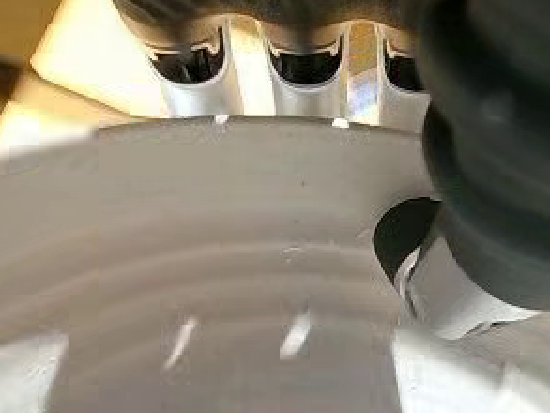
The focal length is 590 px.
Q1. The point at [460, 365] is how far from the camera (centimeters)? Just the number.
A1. 13.7

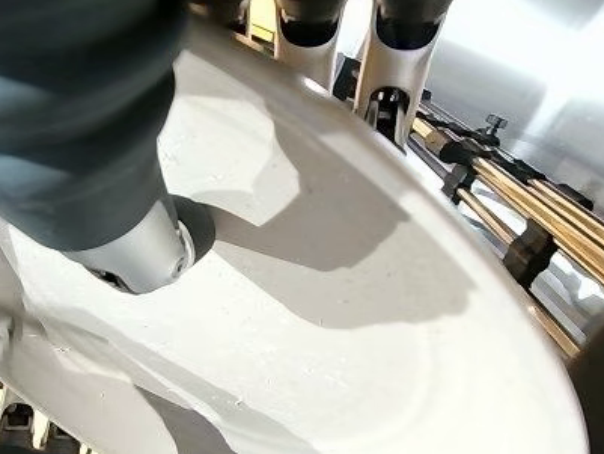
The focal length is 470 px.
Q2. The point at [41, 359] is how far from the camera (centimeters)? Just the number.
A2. 21.6

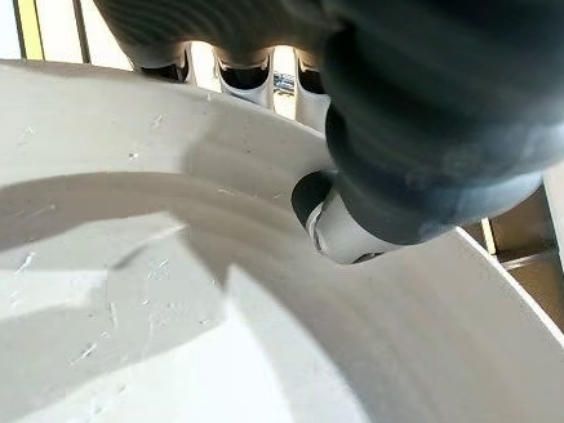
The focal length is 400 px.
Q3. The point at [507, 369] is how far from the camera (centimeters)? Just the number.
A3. 10.2

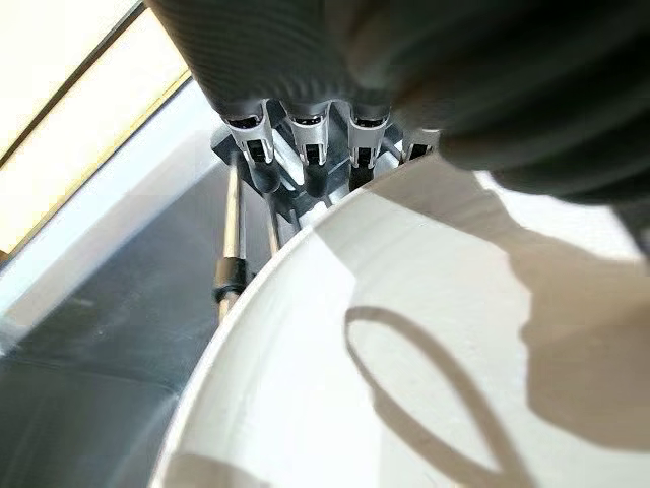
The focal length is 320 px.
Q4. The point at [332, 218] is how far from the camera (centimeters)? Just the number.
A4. 9.3

